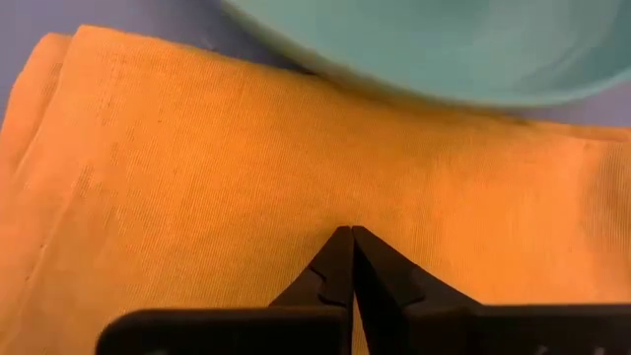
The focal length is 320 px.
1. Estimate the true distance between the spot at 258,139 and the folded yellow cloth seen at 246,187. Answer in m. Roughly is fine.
around 0.02 m
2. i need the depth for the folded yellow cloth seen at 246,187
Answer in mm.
around 107 mm
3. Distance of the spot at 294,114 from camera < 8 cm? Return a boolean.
false
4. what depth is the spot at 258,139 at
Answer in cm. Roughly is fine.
around 11 cm
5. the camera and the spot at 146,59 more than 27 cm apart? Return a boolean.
false
